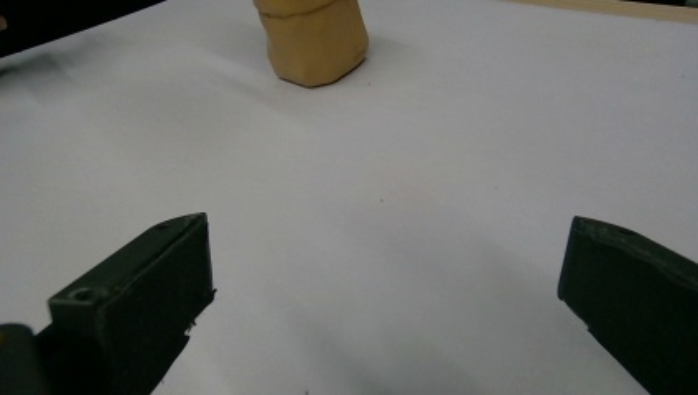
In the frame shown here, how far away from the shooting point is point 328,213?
19.5cm

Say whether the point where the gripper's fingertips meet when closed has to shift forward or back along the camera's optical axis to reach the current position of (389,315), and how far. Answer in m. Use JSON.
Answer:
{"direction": "forward", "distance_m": 0.039}

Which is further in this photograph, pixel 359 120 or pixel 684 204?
pixel 359 120

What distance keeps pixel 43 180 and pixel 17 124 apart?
0.12m

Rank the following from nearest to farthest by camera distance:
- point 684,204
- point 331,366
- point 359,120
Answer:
point 331,366
point 684,204
point 359,120

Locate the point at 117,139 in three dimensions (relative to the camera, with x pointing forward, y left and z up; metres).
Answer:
(0.281, 0.182, 0.047)

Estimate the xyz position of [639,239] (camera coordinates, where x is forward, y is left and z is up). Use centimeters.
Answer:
(7.5, -6.2, -0.9)

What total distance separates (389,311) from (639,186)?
14.1 centimetres

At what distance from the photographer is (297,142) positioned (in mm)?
243

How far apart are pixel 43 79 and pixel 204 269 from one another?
0.45 meters

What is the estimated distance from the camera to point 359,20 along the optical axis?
28.3cm

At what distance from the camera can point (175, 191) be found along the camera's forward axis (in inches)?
8.92

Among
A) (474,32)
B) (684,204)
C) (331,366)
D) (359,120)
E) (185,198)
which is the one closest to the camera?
(331,366)

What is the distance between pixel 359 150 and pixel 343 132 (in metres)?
0.02

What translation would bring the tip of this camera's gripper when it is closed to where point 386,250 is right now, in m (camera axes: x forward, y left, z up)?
(0.061, -0.010, -0.017)

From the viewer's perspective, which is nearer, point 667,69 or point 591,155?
point 591,155

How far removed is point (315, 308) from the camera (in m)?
0.16

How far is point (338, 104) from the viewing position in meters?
0.27

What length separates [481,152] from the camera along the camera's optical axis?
0.21 m

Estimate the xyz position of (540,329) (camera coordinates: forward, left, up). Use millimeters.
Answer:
(137, -75, -51)

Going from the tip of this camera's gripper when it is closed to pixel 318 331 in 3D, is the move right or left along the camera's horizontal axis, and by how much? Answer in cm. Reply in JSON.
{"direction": "left", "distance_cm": 2.1}

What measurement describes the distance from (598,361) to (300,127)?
208mm

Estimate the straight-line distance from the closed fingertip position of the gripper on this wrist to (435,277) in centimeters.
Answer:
6.3

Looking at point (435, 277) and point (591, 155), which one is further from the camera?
point (591, 155)

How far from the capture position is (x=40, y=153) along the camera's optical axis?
28.3 cm

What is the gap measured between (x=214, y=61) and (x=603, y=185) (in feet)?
1.11

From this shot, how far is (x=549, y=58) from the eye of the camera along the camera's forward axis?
10.59 inches
